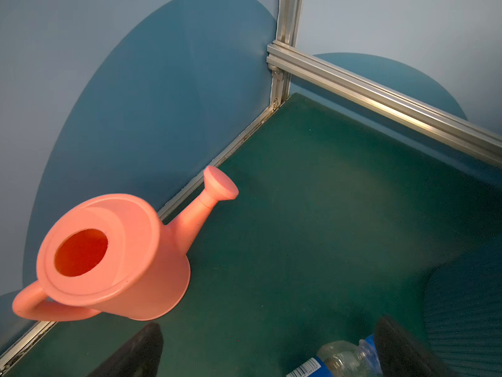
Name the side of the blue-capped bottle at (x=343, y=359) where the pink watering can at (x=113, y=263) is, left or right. left
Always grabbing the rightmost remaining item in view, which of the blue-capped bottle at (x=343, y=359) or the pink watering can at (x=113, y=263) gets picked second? the pink watering can
